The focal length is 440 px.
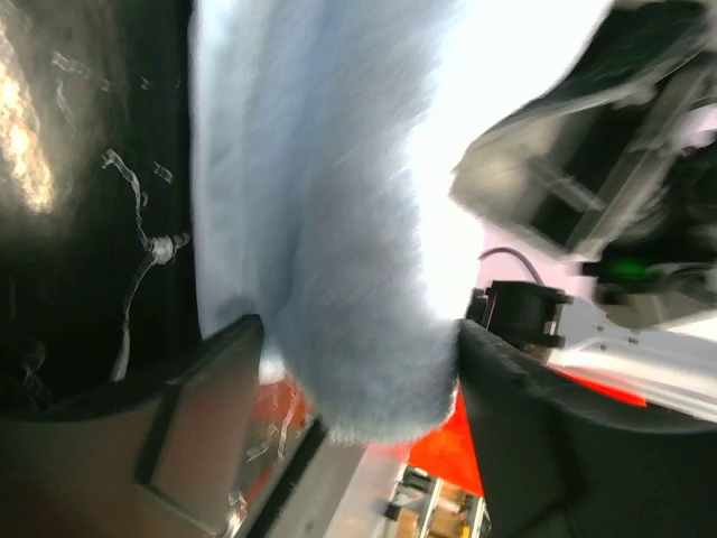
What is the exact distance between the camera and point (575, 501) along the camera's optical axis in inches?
2.58

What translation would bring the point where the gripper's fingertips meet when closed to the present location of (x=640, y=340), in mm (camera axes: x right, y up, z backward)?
(267, -44, -261)

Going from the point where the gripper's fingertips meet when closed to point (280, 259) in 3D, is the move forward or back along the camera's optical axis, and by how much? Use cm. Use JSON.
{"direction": "back", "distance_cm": 1.9}

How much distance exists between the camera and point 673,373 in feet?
1.309

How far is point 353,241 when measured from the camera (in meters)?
0.116

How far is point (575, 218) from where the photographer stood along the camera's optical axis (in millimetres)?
157

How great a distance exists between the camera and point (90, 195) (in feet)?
0.293

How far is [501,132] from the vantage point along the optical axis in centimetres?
12.4

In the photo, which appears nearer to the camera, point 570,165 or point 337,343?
point 337,343

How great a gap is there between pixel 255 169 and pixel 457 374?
0.085 m

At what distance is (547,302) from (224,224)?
396mm

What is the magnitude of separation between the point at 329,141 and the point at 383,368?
63mm

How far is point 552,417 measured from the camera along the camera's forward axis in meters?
0.071

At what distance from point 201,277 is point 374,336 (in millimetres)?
53

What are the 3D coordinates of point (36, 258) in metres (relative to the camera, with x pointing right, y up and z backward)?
(-0.062, 0.003, -0.082)

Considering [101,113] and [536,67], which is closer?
[101,113]

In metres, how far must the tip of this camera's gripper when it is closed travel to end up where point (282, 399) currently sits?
0.084

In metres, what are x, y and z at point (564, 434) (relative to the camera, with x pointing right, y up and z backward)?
(0.032, -0.025, -0.067)

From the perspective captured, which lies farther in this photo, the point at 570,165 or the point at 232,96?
the point at 570,165

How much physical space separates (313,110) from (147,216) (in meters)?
0.050

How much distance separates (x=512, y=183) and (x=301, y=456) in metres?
0.215

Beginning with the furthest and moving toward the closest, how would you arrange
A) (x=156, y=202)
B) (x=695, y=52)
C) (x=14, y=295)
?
(x=695, y=52) > (x=156, y=202) > (x=14, y=295)

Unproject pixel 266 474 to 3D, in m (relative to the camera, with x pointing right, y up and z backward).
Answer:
(-0.047, -0.101, -0.218)

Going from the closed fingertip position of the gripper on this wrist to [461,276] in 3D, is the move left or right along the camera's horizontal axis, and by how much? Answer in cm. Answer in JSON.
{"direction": "right", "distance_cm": 3.1}

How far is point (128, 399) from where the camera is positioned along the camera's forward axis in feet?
0.246

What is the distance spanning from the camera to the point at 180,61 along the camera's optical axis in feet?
0.335

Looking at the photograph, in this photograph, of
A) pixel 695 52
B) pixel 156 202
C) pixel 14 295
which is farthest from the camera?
pixel 695 52
